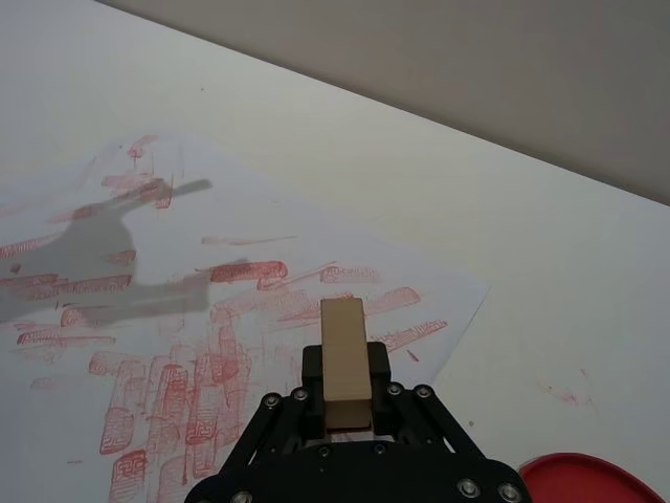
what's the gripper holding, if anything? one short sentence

It's holding a light brown rectangular block that looks like wood.

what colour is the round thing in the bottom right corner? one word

Red

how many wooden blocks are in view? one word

One

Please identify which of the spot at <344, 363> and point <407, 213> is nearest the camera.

The spot at <344, 363>

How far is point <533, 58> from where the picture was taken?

28.2 centimetres

